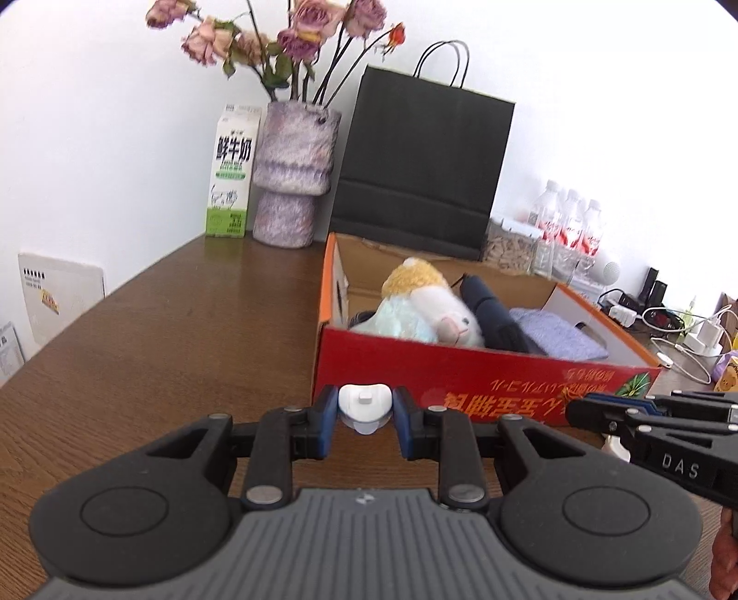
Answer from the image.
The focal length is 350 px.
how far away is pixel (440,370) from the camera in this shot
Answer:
The camera is 211 millimetres from pixel (440,370).
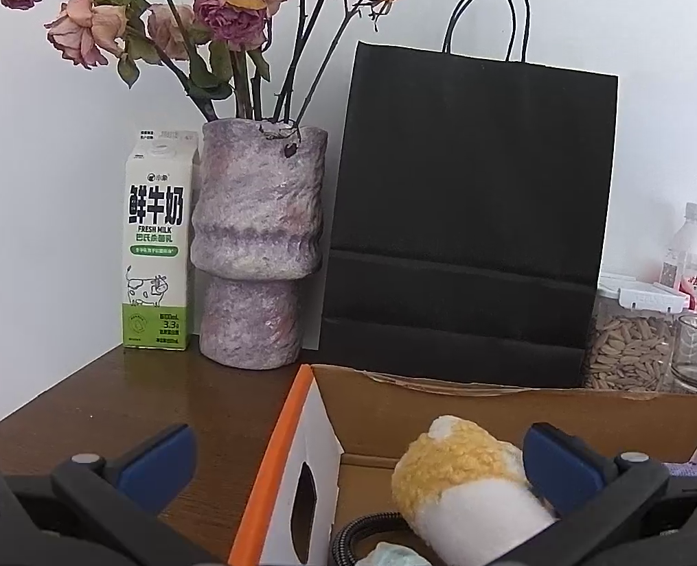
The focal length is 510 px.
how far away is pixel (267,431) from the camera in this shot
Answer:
The camera is 382 millimetres from pixel (267,431).
